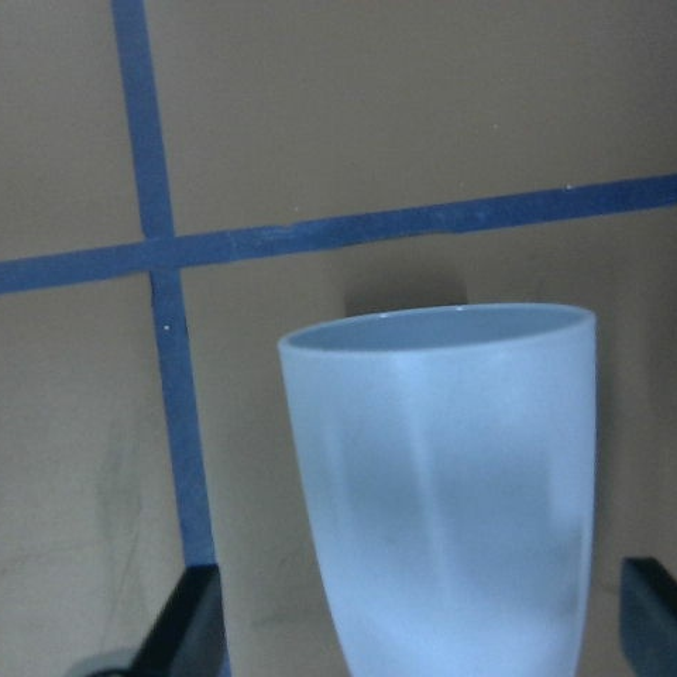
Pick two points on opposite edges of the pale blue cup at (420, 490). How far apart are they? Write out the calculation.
Actual size: about 7.0 cm
Edge pixels: (305, 490), (593, 490)
Size in the image = 593 - 305 = 288 px
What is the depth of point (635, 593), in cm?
13.6
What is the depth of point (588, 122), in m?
0.206
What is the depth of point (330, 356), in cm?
14.5
